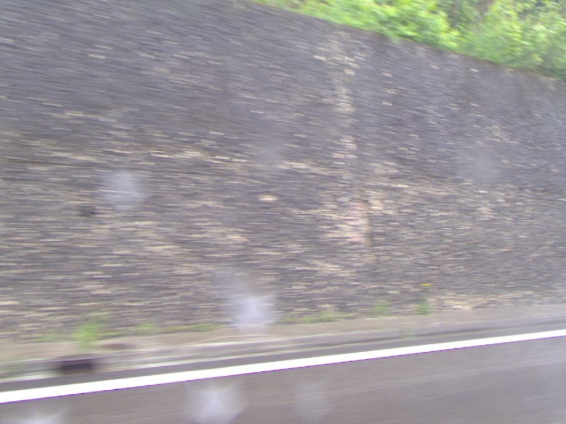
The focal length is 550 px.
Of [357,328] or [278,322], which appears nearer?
[278,322]

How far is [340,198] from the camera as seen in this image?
9.14 metres

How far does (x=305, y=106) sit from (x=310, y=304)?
10.6 feet

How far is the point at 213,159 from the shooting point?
26.5 ft

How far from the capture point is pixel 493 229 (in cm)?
1099

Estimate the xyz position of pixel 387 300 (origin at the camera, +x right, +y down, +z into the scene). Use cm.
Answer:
(169, 138, 906)

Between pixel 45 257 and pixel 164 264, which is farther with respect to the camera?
pixel 164 264

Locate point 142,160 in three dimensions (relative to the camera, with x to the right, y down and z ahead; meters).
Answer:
(-1.95, -0.68, 7.55)

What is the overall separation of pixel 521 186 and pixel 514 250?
157cm

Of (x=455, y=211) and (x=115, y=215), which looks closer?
(x=115, y=215)

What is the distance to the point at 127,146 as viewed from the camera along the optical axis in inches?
293

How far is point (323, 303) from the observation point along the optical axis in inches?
331

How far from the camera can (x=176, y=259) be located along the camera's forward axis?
24.2 ft

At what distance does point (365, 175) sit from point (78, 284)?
518cm

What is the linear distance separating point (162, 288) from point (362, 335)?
9.19ft

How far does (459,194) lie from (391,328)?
384 centimetres

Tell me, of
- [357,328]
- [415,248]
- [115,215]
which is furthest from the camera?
[415,248]

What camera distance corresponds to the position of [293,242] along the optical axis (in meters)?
8.38

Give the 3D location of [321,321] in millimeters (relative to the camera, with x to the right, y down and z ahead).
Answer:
(556, 1552, 8151)

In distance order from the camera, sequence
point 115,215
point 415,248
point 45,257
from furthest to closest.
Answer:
1. point 415,248
2. point 115,215
3. point 45,257

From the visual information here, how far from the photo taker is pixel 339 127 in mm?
9656

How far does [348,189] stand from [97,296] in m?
4.51

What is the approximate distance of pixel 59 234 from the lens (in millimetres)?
6624
